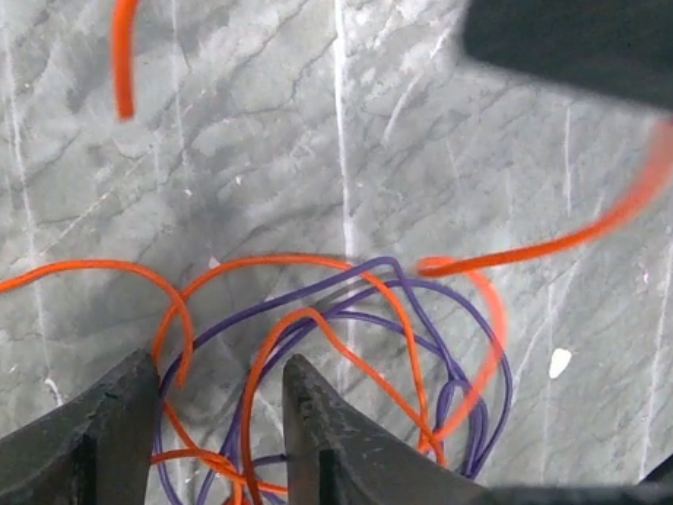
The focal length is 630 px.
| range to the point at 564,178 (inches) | 7.9 |
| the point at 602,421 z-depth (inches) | 9.2 |
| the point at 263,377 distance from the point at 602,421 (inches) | 5.3 |
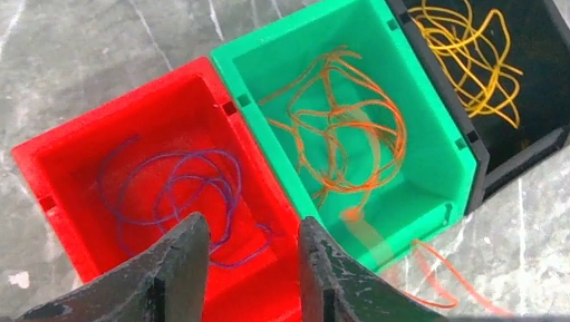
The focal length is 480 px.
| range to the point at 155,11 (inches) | 14.1 |
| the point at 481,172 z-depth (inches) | 12.8 |
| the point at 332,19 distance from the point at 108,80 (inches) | 6.5 |
